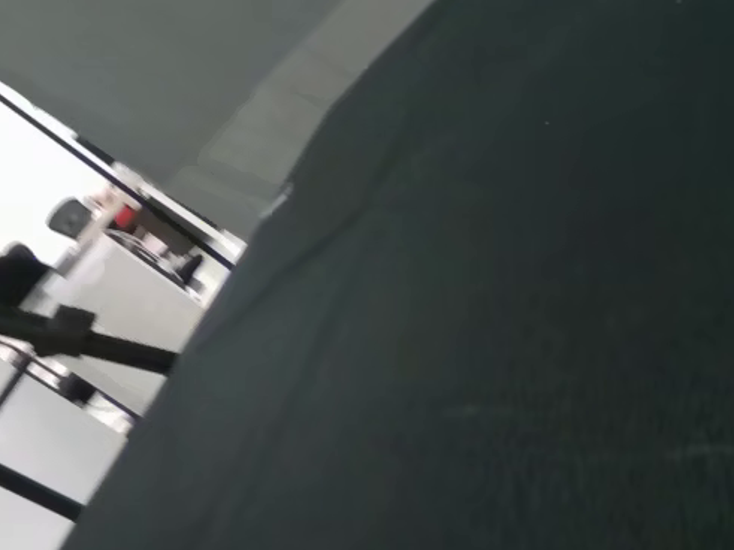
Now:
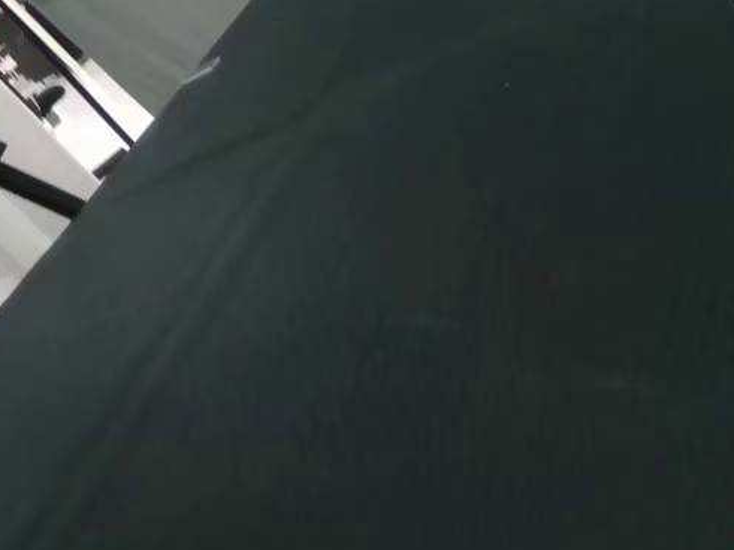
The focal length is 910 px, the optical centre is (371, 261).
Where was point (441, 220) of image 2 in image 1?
[497, 288]
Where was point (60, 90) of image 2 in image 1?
[199, 259]
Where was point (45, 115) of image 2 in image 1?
[188, 284]
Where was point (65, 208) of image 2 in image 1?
[159, 365]
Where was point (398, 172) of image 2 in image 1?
[451, 247]
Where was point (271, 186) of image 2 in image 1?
[333, 295]
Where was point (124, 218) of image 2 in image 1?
[209, 363]
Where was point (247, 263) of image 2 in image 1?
[310, 385]
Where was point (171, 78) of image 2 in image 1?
hidden
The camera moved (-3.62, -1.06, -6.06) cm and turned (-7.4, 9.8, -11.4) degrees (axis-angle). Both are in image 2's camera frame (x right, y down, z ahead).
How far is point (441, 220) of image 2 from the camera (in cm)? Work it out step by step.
Match in image 1: (497, 288)
Lens distortion: small
With the camera's turn undone = (497, 288) rotated by (7.4, -9.8, 11.4) degrees = (345, 180)
Shift in x = 345 - 441 = -96 px
Pixels from centre = 345 - 371 = -26 px
Depth = (focal length * move right - pixels from centre * move ahead) / shift = (910 * (-3.62) - (-26) * (-6.06)) / (-96) = (-3294.2 - 157.56) / (-96) = -3451.76 / (-96) = 36.0 cm
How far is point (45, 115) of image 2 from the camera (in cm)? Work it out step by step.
Match in image 1: (188, 284)
Lens distortion: small
With the camera's turn undone = (188, 284) rotated by (7.4, -9.8, 11.4) degrees = (28, 110)
Shift in x = 28 - 45 = -17 px
Pixels from centre = 28 - 371 = -343 px
Depth = (focal length * move right - pixels from centre * move ahead) / shift = (910 * (-3.62) - (-343) * (-6.06)) / (-17) = (-3294.2 - 2078.58) / (-17) = -5372.78 / (-17) = 316.0 cm
